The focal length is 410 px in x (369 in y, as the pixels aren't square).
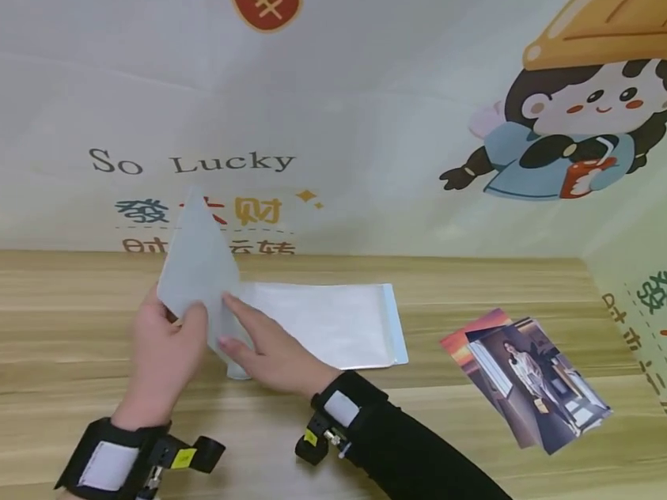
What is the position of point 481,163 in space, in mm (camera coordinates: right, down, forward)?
(181, -118, 482)

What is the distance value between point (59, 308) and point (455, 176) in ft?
1.99

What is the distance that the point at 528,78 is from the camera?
0.39 meters

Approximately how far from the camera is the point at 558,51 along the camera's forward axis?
1.183ft

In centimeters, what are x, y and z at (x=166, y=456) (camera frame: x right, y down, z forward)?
(-13.0, 18.1, 34.6)

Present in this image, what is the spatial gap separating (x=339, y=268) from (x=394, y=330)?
0.496ft

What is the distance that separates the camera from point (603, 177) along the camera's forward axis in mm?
521

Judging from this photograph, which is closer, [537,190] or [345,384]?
[345,384]

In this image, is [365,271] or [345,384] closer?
[345,384]

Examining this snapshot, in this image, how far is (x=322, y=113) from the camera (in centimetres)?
42.6

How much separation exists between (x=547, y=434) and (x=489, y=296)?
9.07 inches

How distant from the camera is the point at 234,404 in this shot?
51.5 centimetres

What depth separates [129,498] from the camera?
33.5 centimetres

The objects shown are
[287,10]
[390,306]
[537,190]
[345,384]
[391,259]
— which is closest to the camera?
[287,10]

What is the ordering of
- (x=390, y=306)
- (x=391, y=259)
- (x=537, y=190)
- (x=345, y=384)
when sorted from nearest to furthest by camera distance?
(x=345, y=384) < (x=537, y=190) < (x=390, y=306) < (x=391, y=259)

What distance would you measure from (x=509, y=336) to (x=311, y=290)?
30.8cm

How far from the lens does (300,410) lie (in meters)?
0.51

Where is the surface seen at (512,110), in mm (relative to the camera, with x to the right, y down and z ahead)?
(191, -165, 413)

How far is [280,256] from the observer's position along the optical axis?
67.7 centimetres

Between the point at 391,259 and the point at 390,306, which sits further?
the point at 391,259

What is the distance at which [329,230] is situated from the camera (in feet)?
2.06

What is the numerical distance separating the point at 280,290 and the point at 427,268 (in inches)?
9.91

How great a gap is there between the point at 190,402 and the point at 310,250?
284 mm
